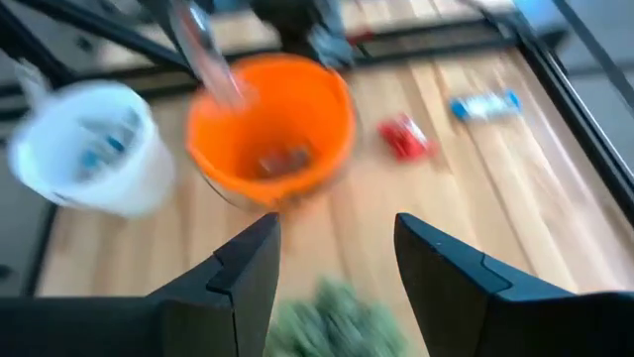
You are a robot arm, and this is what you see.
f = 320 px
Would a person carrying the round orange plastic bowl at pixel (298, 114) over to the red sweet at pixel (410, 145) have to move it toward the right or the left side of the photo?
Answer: Right.
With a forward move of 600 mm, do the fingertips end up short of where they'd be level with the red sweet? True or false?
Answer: False.
